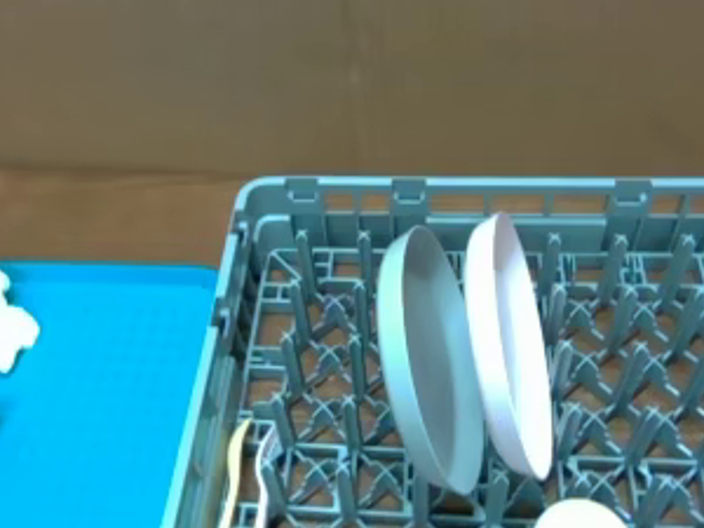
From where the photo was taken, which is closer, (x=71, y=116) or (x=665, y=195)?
(x=665, y=195)

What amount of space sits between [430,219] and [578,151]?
0.18 metres

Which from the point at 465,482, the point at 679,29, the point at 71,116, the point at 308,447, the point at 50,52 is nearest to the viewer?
the point at 465,482

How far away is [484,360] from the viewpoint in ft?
1.49

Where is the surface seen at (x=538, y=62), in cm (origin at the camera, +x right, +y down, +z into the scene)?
(16.5, -17.9, 68.4)

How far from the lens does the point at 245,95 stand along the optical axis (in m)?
0.75

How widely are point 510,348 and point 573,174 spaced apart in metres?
0.30

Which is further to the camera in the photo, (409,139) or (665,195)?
(409,139)

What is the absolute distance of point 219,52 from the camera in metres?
0.72

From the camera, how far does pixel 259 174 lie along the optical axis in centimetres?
83.5

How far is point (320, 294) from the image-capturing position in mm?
700

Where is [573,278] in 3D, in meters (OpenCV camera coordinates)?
(0.199, 0.013, 0.690)

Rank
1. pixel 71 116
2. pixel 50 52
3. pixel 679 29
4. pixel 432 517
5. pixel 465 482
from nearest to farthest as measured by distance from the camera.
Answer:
pixel 465 482 < pixel 432 517 < pixel 679 29 < pixel 50 52 < pixel 71 116

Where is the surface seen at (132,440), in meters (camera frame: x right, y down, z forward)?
(-0.185, 0.148, 0.632)

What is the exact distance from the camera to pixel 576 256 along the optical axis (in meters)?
0.70

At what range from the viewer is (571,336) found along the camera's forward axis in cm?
66.5

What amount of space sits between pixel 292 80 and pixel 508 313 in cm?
32.8

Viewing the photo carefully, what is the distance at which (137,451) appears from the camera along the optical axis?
2.052 feet

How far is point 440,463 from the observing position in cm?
47.6

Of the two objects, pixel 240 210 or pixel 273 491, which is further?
pixel 240 210

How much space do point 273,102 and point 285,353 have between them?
10.62 inches

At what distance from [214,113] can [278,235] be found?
0.17m

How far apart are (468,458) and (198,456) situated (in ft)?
0.62
